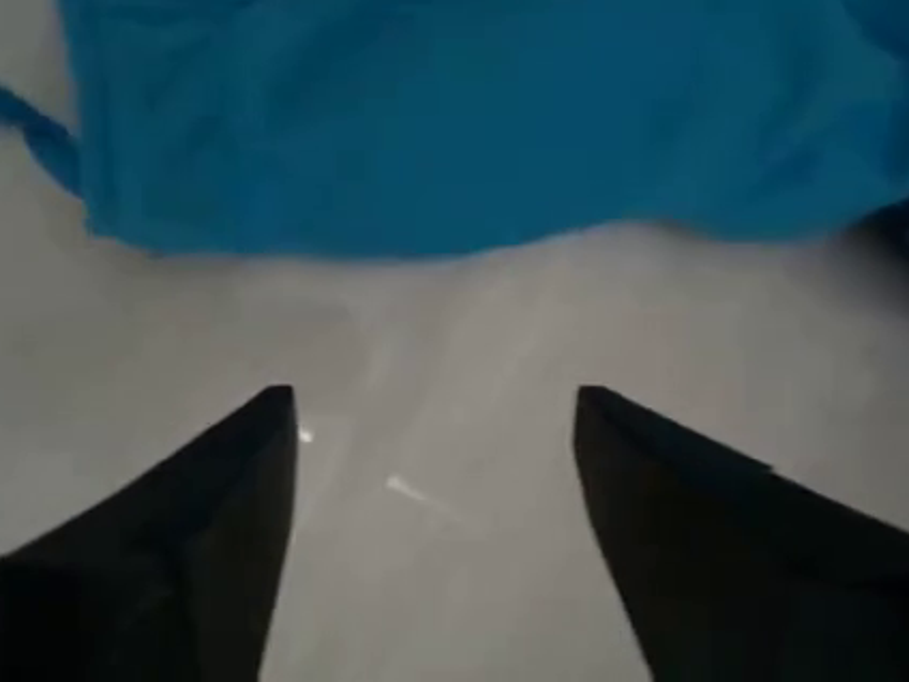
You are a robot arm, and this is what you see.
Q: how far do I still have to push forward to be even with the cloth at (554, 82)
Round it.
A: 12 cm
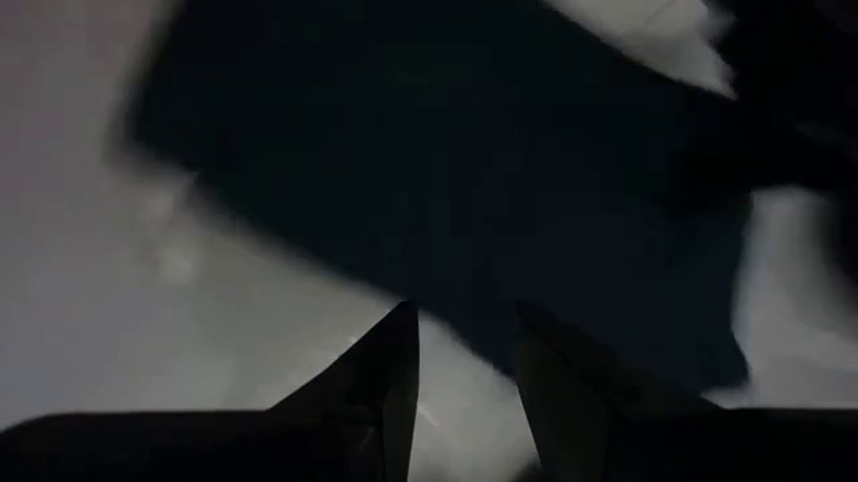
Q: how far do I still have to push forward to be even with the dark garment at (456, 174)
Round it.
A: 12 cm
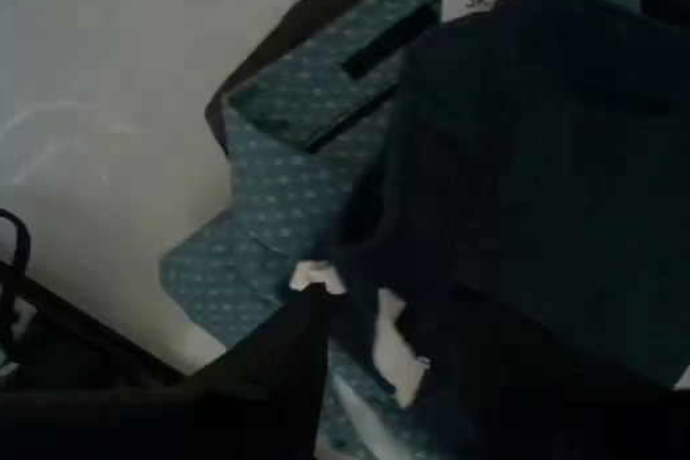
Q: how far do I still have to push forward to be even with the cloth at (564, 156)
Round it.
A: 9 cm
